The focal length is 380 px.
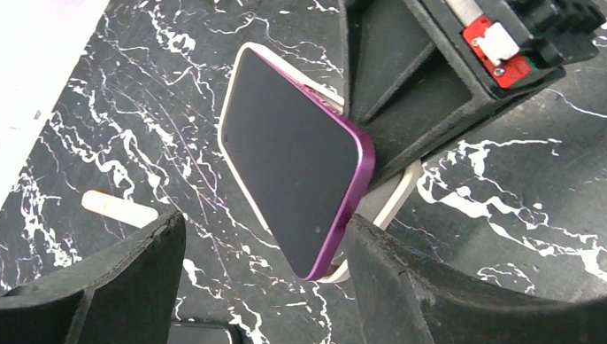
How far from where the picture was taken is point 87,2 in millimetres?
509

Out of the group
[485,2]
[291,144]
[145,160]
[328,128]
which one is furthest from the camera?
[145,160]

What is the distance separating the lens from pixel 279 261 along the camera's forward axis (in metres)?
0.324

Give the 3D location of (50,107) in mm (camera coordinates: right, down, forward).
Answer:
(-370, -94, 528)

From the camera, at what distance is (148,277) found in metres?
0.100

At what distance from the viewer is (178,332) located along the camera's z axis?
34.1cm

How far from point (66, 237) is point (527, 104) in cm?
50.3

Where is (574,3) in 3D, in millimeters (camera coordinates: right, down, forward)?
(80, -50, 120)

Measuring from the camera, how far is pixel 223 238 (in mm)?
352

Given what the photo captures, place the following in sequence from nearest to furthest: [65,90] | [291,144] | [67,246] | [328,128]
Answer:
[328,128] < [291,144] < [67,246] < [65,90]

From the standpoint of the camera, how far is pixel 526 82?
110 millimetres

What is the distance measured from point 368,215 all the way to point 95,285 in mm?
113

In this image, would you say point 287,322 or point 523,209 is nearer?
point 523,209

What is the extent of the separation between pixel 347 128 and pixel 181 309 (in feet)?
0.956

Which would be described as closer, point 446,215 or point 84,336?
point 84,336

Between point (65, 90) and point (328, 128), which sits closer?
point (328, 128)

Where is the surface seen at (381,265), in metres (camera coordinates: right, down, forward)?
(0.020, 0.024, 0.101)

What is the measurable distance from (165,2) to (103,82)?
132 millimetres

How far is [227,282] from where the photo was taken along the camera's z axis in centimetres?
34.2

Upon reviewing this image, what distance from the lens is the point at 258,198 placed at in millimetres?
207

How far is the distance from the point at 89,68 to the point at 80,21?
7.6 cm

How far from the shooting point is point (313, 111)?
0.166 meters

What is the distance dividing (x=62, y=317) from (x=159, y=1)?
484 millimetres
